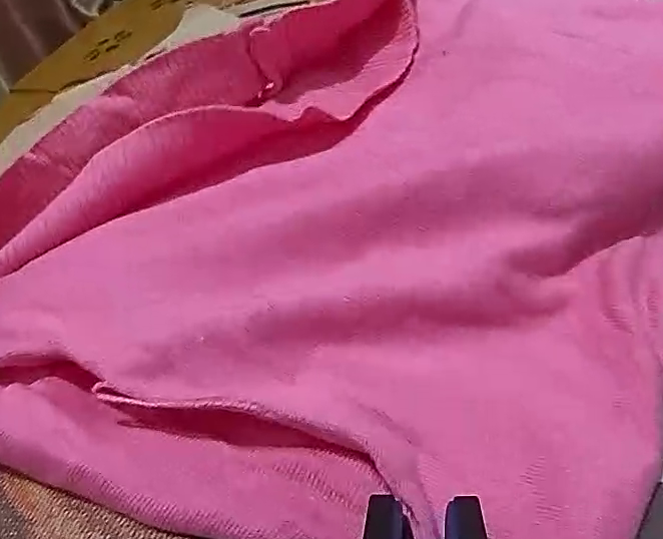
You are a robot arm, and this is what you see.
Guess how far the spot at pixel (282, 462) is from the lens. (Unit: mm)
135 millimeters.
Which is farther away in this picture, the spot at pixel (496, 59) or the spot at pixel (620, 88)?
The spot at pixel (496, 59).
which one closer to camera, the spot at pixel (162, 46) or the spot at pixel (455, 27)?
The spot at pixel (455, 27).
Tell me the distance from the camera to the spot at pixel (247, 353). (Unit: mm)
155 millimeters.
The spot at pixel (512, 21) — depth (mm)?
267 millimeters.
The spot at pixel (512, 21) from the spot at pixel (620, 88), distance (mm)?
83 millimeters.
